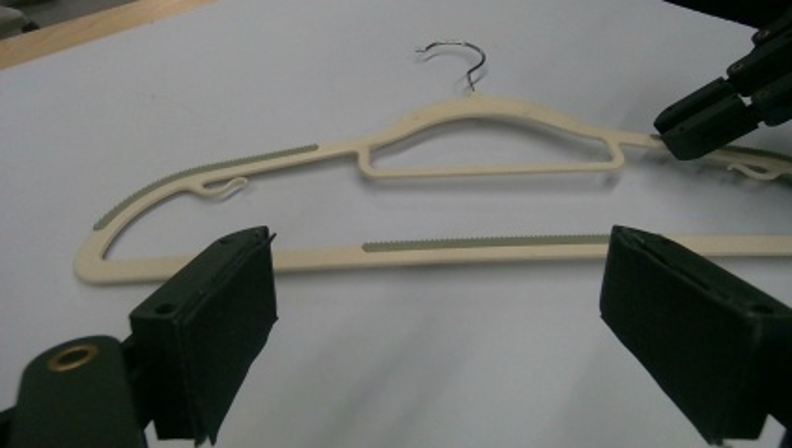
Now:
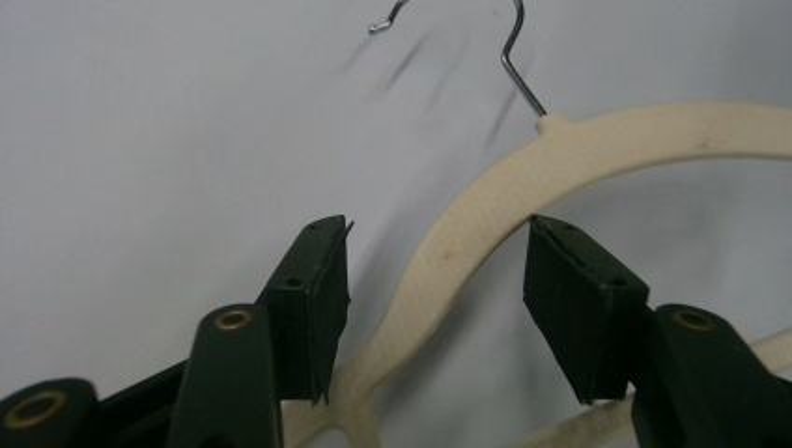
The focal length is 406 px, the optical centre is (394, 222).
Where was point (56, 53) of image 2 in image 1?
[272, 21]
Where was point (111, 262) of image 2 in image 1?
[284, 94]
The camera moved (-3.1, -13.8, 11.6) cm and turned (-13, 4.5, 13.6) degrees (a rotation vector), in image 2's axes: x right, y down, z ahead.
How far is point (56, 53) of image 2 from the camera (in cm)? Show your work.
Same point in image 1: (272, 21)
Lens distortion: small
Without the rotation = (272, 21) rotated by (13, -4.5, -13.6) degrees = (150, -72)
Shift in y = -72 − 53 = -125 px
Pixels from centre = -72 − 222 = -294 px
Depth = (focal length × move down − pixels from centre × move ahead) / shift = (406 × (-13.8) − (-294) × 11.6) / (-125) = (-5602.8 − (-3410.4)) / (-125) = -2192.4 / (-125) = 17.5 cm
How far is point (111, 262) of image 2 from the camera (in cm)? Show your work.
Same point in image 1: (284, 94)
Lens distortion: small
Without the rotation = (284, 94) rotated by (13, -4.5, -13.6) degrees = (193, 17)
Shift in y = 17 − 262 = -245 px
Pixels from centre = 17 − 222 = -205 px
Depth = (focal length × move down − pixels from centre × move ahead) / shift = (406 × (-13.8) − (-205) × 11.6) / (-245) = (-5602.8 − (-2378)) / (-245) = -3224.8 / (-245) = 13.2 cm
